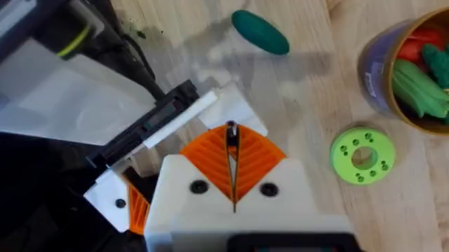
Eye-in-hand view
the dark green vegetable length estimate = 9.2cm
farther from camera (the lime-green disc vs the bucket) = the lime-green disc
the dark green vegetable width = 3.4cm
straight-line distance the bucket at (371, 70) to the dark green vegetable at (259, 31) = 14.7cm
